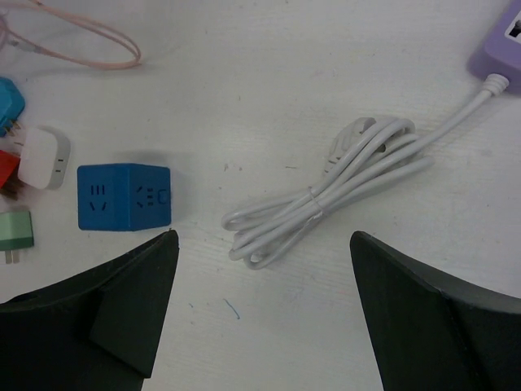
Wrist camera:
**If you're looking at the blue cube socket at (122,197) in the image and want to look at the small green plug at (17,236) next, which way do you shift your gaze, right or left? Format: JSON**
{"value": "left"}

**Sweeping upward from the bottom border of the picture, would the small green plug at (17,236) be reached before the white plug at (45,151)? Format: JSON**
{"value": "yes"}

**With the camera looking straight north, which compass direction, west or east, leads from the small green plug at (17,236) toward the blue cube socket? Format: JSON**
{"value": "east"}

